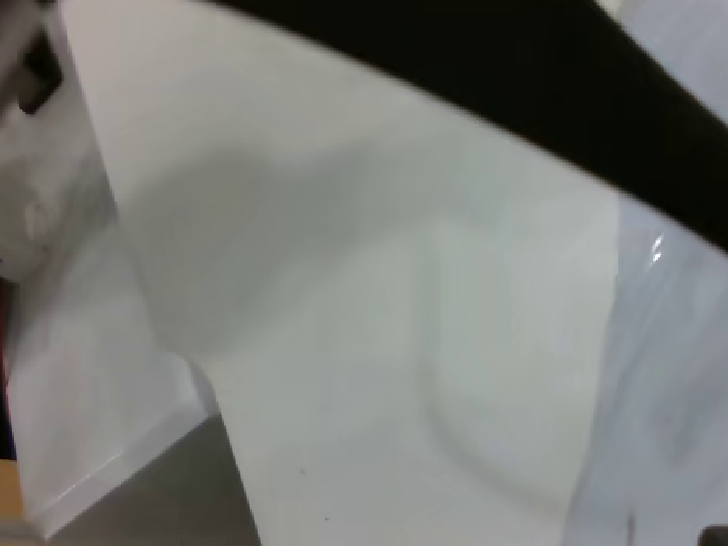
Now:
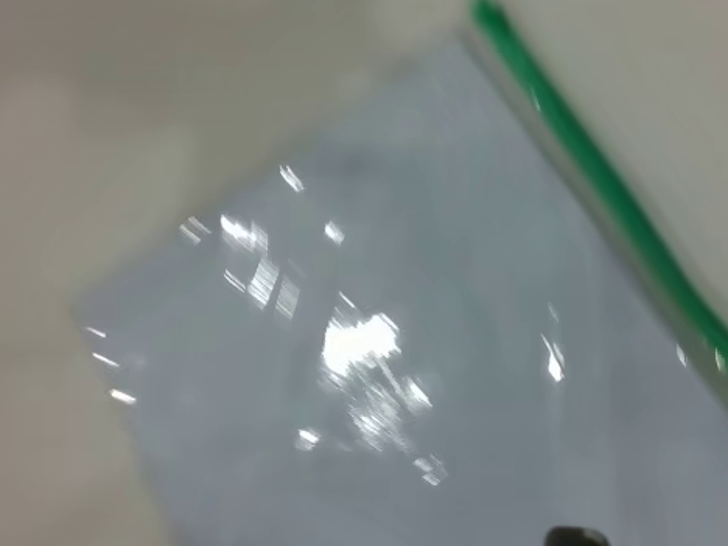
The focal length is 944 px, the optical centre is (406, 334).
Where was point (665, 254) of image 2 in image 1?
out of view
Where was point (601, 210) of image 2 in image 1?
out of view
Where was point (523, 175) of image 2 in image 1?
out of view
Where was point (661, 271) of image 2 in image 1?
out of view
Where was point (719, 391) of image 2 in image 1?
out of view
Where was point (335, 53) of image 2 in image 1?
out of view
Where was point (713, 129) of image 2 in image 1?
out of view
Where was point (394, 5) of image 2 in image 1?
out of view
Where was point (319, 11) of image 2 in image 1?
out of view
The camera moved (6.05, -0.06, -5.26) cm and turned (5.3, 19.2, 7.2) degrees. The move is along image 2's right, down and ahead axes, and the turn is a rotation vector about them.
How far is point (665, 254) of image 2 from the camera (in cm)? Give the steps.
Same point in image 1: out of view, so can't triangulate
Estimated depth ≈ 36.1 cm
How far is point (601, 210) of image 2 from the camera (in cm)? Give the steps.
Same point in image 1: out of view, so can't triangulate
Estimated depth ≈ 37.4 cm
